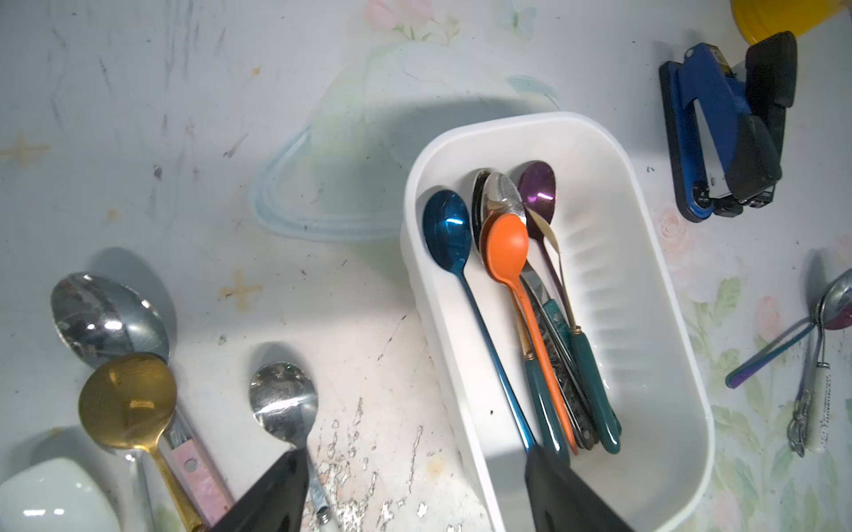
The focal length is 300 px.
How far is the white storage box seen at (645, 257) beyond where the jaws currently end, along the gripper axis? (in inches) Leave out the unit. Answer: 4.9
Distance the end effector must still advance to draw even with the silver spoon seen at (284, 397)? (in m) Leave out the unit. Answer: 0.063
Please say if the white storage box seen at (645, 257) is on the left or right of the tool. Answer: right
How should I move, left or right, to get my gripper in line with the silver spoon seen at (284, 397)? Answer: left
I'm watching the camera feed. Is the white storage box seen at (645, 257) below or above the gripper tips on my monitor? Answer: above
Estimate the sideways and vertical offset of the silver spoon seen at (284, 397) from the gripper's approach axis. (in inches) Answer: left: 3.0, down: 1.7
